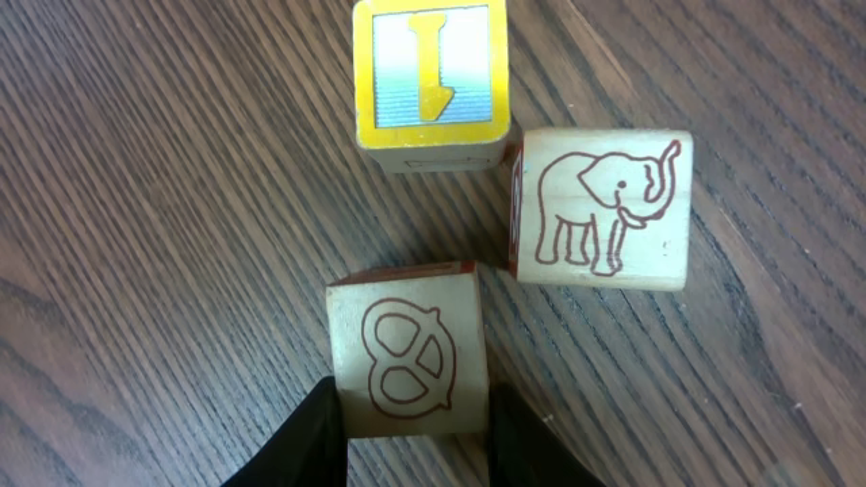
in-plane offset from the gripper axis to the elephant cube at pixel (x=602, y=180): Right: 0.032 m / up: 0.048 m
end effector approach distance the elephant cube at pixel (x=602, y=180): 0.005 m
